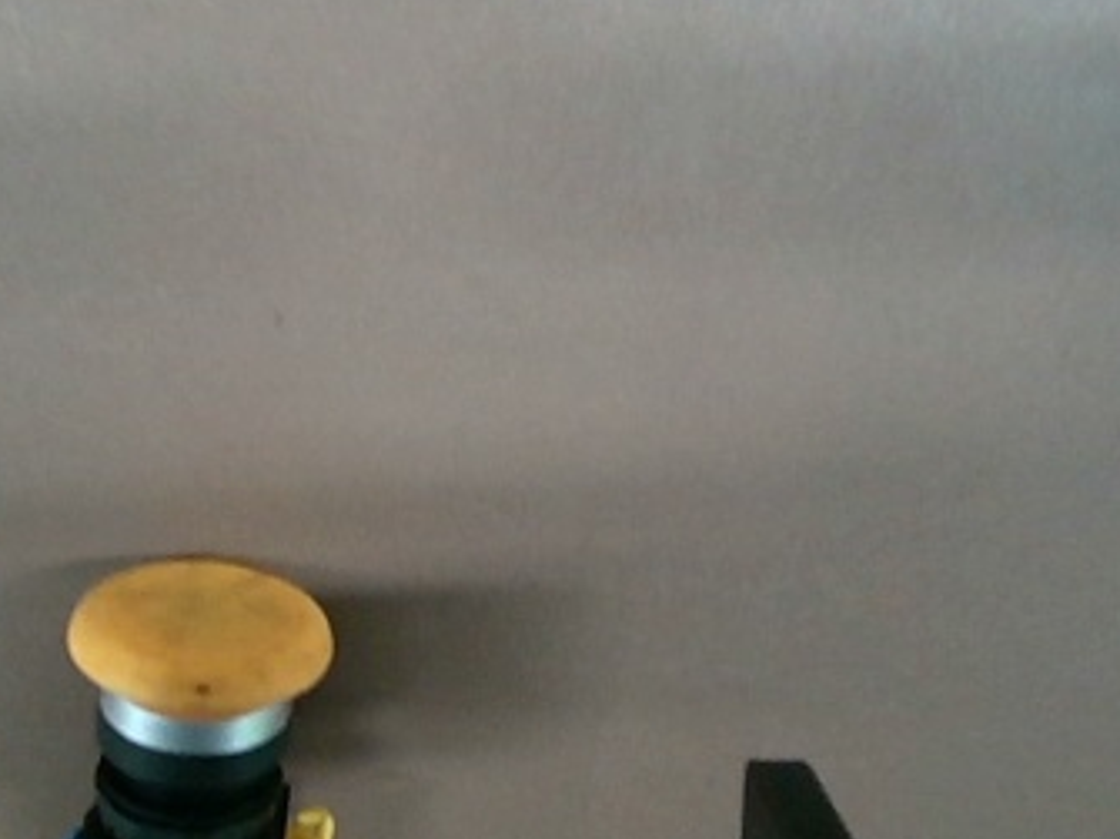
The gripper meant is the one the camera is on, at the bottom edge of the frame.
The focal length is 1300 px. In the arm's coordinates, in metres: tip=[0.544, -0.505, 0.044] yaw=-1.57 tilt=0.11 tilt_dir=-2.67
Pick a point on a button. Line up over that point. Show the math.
Button: pixel (192, 813)
Spot straight below the gripper: (366, 658)
Error right in the image ≈ -0.026 m
Error up in the image ≈ -0.012 m
Image right, in the arm's axes = (cos(yaw), sin(yaw)) = (cos(-1.57), sin(-1.57)) = (0.001, -1.000)
Image up, in the arm's axes = (-sin(yaw), cos(yaw)) = (1.000, 0.001)
Move = error right × image right + error up × image up = -0.026 × (0.001, -1.000) + (-0.012) × (1.000, 0.001) = (-0.012, 0.026) m
Goal = tip + move = (0.544, -0.505) + (-0.012, 0.026) = (0.532, -0.479) m
Distance to move = √((-0.012)² + 0.026²) = 0.029 m
Lined up to begin with (within 0.02 m)? 0.029 ≥ 0.02, so no
